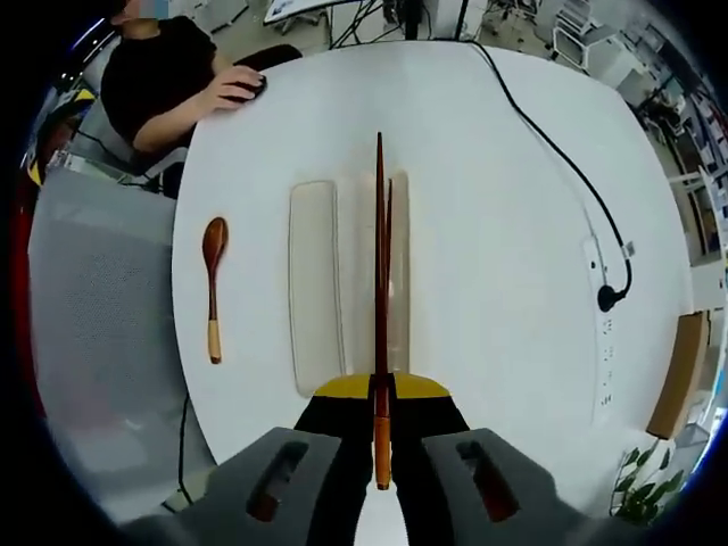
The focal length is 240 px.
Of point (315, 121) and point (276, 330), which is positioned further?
point (315, 121)

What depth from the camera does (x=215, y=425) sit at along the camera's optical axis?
0.219m

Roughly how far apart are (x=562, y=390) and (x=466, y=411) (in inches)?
5.48

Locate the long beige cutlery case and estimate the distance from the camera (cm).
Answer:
(313, 284), 24.4 cm

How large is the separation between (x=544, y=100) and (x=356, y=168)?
0.386 meters

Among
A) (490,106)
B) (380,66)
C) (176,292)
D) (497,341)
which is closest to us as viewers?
(497,341)

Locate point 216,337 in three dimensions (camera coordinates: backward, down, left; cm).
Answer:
(-23.6, 8.6, 19.3)

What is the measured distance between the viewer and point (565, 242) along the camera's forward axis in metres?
0.239

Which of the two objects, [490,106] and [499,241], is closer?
[499,241]

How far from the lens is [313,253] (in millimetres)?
250

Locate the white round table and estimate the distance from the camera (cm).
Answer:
[512, 228], 24.5 cm

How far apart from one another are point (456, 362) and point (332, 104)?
14.57 inches

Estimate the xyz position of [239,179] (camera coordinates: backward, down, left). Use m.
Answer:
(-0.275, -0.119, 0.186)

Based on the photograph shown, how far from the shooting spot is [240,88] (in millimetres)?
267

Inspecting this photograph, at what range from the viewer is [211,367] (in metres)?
0.234

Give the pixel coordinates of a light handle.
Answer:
(214, 341)

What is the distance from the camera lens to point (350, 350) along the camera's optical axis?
0.755 feet

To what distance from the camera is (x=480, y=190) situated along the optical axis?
25.5 cm

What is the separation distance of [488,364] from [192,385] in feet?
1.241

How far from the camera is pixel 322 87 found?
0.298 m
